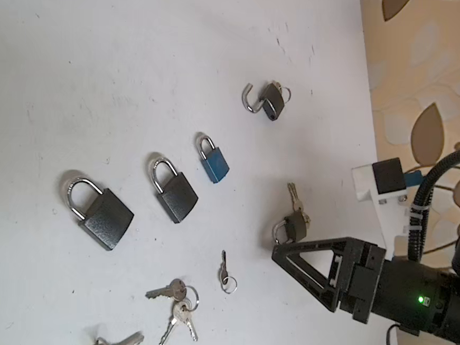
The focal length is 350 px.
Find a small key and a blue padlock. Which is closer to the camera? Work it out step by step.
Small key: at (175, 290), depth ≈ 29.6 cm
Blue padlock: at (213, 162), depth ≈ 33.5 cm
Compare the depths: 29.6 < 33.5
Answer: small key
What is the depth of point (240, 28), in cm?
40.4
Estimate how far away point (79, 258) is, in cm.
24.2
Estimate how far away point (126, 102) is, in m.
0.282
